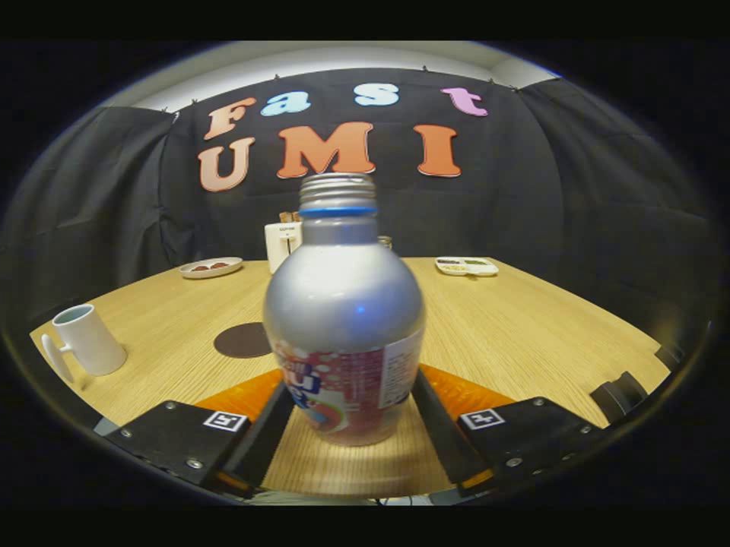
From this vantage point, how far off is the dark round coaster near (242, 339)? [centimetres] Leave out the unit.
30.8
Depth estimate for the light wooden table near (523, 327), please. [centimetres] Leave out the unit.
34.0
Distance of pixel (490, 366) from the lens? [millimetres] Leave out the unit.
247
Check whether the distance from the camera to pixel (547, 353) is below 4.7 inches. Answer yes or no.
No.
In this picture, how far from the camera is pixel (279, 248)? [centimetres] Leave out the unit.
64.3
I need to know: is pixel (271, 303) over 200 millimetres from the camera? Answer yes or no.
No.
